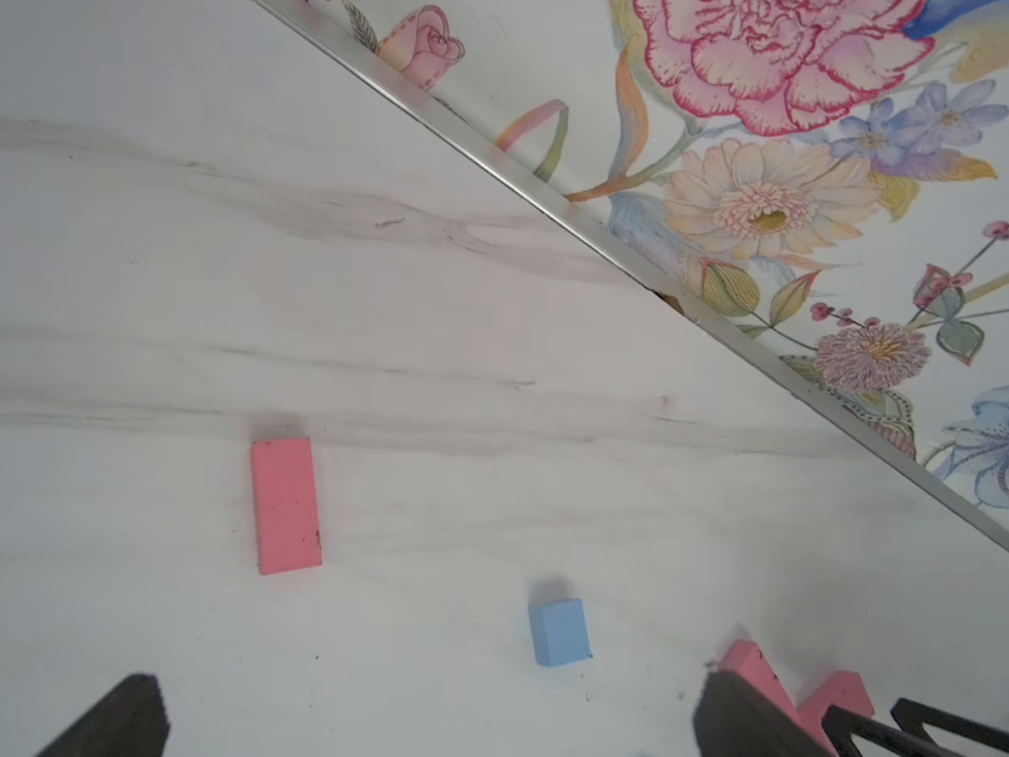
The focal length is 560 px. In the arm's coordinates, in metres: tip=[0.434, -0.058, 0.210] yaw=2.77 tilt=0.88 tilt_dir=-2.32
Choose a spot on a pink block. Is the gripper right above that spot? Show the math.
Pink block: pixel (284, 462)
Going straight down, the gripper lands at: (264, 636)
Offset right in the picture: about 0.000 m
Offset up in the picture: about 0.075 m
Picture right, in the arm's axes = (cos(yaw), sin(yaw)) = (cos(2.77), sin(2.77)) = (-0.932, 0.363)
Picture up, in the arm's axes = (-sin(yaw), cos(yaw)) = (-0.363, -0.932)
Move = offset right * picture right + offset up * picture up = 0.000 * (-0.932, 0.363) + 0.075 * (-0.363, -0.932) = (-0.027, -0.070) m
Target = tip + move = (0.434, -0.058) + (-0.027, -0.070) = (0.407, -0.128) m
Distance to move = sqrt((-0.027)^2 + (-0.070)^2) = 0.075 m
Lined up (within 0.02 m)? 0.075 >= 0.02, so no
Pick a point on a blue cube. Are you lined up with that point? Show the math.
Blue cube: pixel (561, 643)
Going straight down, the gripper lands at: (264, 636)
Offset right in the picture: about 0.160 m
Offset up in the picture: about -0.006 m
Picture right, in the arm's axes = (cos(yaw), sin(yaw)) = (cos(2.77), sin(2.77)) = (-0.932, 0.363)
Picture up, in the arm's axes = (-sin(yaw), cos(yaw)) = (-0.363, -0.932)
Move = offset right * picture right + offset up * picture up = 0.160 * (-0.932, 0.363) + (-0.006) * (-0.363, -0.932) = (-0.147, 0.064) m
Target = tip + move = (0.434, -0.058) + (-0.147, 0.064) = (0.287, 0.006) m
Distance to move = sqrt((-0.147)^2 + 0.064^2) = 0.160 m
Lined up (within 0.02 m)? 0.160 >= 0.02, so no
